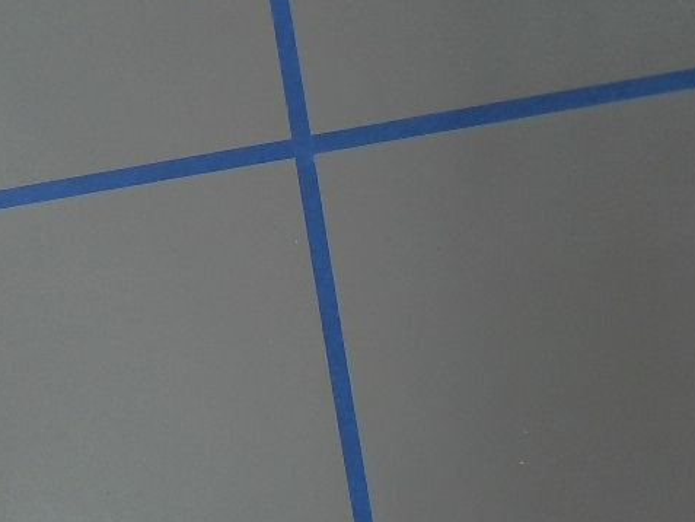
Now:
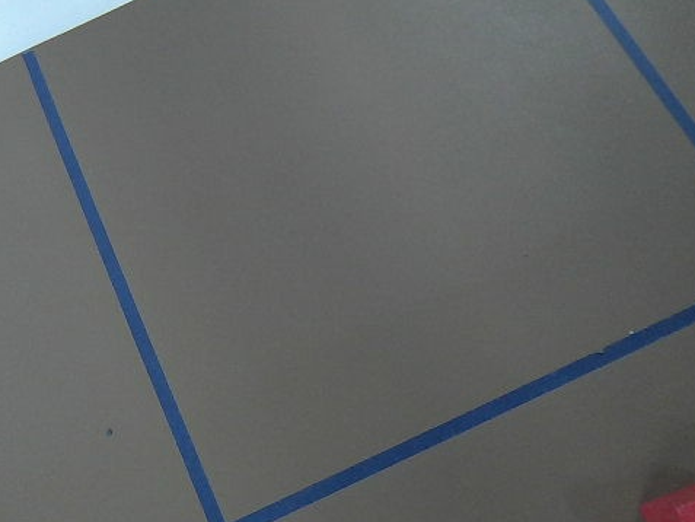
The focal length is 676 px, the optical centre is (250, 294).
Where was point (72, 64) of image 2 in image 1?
out of view
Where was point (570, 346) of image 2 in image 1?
out of view
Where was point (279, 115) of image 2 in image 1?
out of view
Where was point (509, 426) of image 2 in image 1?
[685, 105]
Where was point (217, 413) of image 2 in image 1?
out of view
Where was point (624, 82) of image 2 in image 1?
out of view
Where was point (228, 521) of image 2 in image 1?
[313, 131]
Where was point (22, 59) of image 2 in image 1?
out of view
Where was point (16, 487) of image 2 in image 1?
[64, 28]
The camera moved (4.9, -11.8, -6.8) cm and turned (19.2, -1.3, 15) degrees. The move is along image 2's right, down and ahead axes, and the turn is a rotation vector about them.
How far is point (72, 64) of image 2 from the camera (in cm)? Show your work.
In image 1: out of view, so can't triangulate
Estimated depth ≈ 54.0 cm
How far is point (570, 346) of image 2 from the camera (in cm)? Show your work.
In image 1: out of view, so can't triangulate
Estimated depth ≈ 43.7 cm
